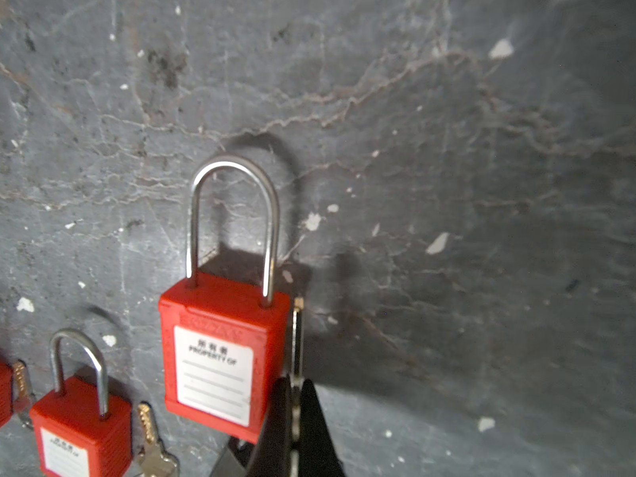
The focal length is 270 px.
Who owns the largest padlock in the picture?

I can't tell who owns it, because the lines on its label look blank.

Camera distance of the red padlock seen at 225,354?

8.0 centimeters.

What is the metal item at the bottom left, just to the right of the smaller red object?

It looks like a brass-coloured key or a small set of keys.

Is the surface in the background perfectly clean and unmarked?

No, it's cracked and speckled.

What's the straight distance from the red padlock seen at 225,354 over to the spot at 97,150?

8.3 centimeters.

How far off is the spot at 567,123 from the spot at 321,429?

9.1 centimeters.

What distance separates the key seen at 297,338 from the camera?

9.5 centimeters.

